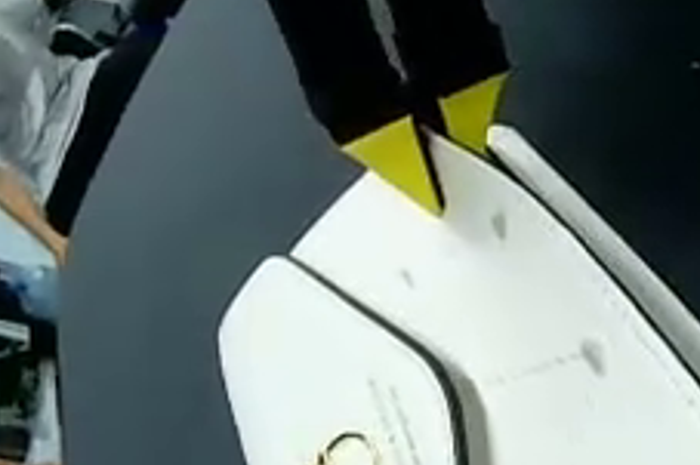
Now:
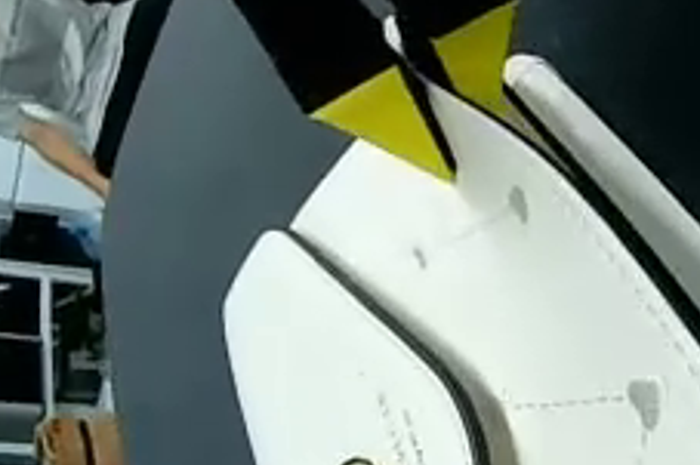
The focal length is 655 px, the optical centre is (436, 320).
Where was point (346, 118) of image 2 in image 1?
[366, 153]
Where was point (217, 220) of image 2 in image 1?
[192, 260]
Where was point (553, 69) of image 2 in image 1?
[522, 136]
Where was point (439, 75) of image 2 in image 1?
[440, 127]
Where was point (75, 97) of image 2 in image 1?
[32, 146]
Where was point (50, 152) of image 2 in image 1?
[4, 199]
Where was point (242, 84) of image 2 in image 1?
[225, 141]
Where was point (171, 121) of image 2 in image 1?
[145, 173]
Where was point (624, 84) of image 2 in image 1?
[583, 150]
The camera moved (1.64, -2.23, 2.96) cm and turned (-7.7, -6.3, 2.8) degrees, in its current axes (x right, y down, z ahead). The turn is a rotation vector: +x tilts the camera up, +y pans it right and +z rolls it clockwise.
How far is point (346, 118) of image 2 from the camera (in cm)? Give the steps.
In image 1: (366, 153)
Lens distortion: too large to triangulate
Depth ~ 13.5 cm
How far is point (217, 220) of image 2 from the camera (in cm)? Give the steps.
In image 1: (192, 260)
Lens distortion: too large to triangulate
Depth ~ 36.4 cm
